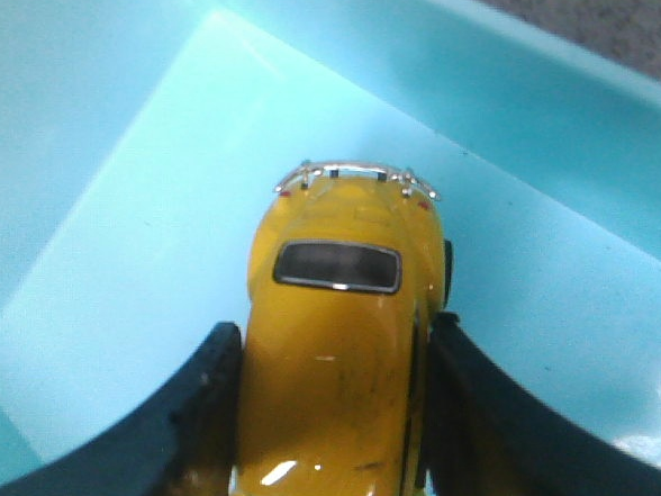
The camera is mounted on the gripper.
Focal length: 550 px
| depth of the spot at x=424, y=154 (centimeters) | 21.7 |
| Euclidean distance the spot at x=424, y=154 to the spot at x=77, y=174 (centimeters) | 15.6 |
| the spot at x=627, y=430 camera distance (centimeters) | 18.3 |
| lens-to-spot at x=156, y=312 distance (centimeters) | 24.4 |
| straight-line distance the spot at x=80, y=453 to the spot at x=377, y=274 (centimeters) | 5.6 |
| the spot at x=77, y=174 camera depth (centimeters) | 25.3 |
